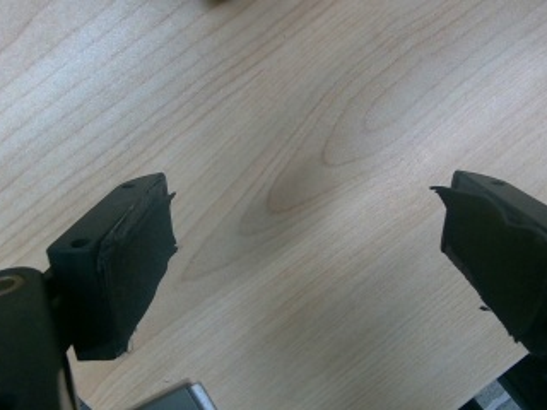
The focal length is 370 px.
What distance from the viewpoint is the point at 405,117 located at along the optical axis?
0.495 feet

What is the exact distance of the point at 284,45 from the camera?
14.4 cm

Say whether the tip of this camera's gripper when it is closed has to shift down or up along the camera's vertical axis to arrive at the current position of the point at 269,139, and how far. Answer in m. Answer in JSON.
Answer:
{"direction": "up", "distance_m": 0.022}

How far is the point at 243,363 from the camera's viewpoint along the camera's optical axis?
164 mm

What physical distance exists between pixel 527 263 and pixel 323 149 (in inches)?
3.55

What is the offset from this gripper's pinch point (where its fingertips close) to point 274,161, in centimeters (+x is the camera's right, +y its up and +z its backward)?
(-0.7, 1.3, -4.3)

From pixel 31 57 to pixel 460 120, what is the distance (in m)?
0.17

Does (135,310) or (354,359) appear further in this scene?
(354,359)

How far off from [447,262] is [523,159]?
55mm

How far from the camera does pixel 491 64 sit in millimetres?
149

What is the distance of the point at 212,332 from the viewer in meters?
0.16

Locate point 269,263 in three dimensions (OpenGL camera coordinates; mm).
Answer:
(-2, -25, -157)

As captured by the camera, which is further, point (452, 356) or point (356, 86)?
point (452, 356)

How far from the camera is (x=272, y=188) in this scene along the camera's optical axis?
0.500ft

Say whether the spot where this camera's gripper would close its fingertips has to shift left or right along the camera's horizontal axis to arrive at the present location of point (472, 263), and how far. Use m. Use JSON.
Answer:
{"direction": "right", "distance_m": 0.043}

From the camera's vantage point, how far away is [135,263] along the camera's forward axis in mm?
84

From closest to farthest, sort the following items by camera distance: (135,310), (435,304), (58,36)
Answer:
1. (135,310)
2. (58,36)
3. (435,304)

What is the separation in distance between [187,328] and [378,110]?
12.2cm

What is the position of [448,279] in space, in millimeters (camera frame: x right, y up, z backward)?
(78, -33, -163)

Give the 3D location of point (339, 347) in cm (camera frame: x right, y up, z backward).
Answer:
(3.0, -6.4, -16.5)

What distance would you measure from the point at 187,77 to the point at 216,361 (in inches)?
4.70

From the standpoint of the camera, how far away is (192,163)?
0.15 m

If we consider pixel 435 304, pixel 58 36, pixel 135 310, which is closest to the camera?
pixel 135 310

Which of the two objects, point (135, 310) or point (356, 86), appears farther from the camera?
point (356, 86)

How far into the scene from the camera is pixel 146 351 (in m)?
0.16

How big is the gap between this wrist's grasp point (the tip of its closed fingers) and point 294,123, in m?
0.05
